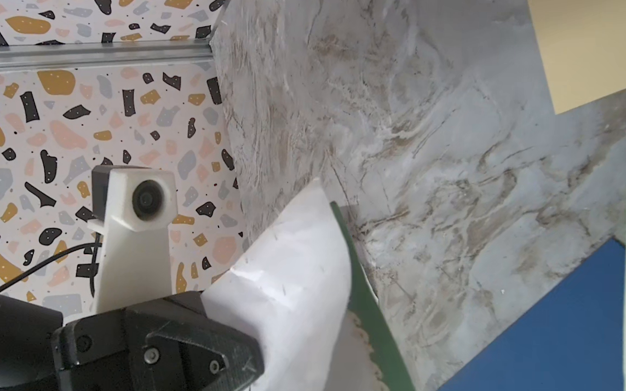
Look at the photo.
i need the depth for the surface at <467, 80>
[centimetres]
I'd estimate 30.8 centimetres.

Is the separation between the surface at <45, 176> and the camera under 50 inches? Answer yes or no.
yes

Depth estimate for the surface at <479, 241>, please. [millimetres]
Depth: 314 millimetres.

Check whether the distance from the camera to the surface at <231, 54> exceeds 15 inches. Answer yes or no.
yes

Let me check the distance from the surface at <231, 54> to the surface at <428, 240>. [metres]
Just about 0.486 metres.

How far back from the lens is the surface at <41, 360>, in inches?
Its depth is about 7.6 inches.

